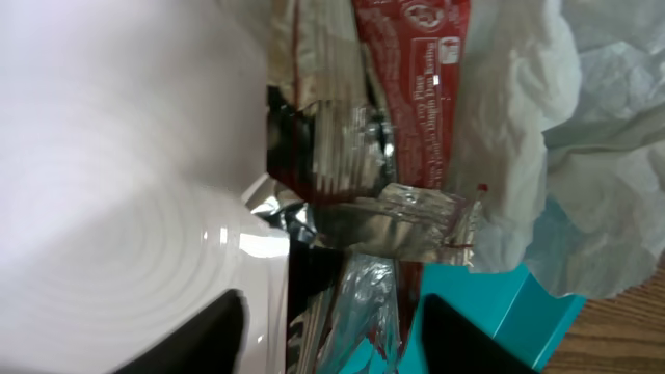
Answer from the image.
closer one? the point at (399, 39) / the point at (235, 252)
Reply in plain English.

From the camera's viewpoint, the closer of the point at (399, 39) and the point at (235, 252) is the point at (399, 39).

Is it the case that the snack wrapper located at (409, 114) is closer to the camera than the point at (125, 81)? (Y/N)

Y

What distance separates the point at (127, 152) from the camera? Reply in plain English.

The camera sees the point at (127, 152) at a depth of 0.111m.

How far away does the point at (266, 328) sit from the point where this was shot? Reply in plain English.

The range from the camera to the point at (266, 328) is 0.139m.

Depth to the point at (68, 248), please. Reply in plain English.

The picture puts the point at (68, 248) at a depth of 0.123m.

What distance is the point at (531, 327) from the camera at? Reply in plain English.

Looking through the camera, the point at (531, 327) is about 0.142m away.

